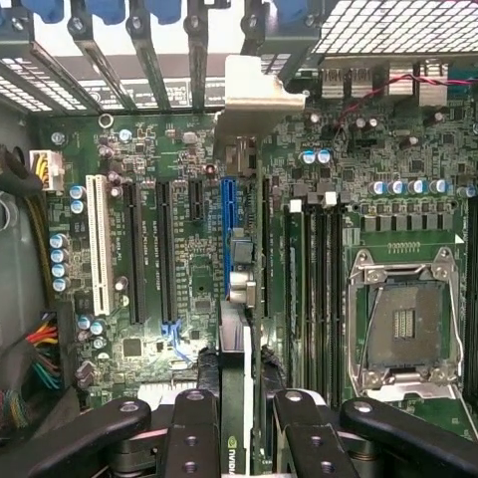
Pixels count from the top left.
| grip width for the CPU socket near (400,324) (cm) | 7 |
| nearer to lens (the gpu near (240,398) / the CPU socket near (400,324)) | gpu |
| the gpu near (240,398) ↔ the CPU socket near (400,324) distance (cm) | 18 |
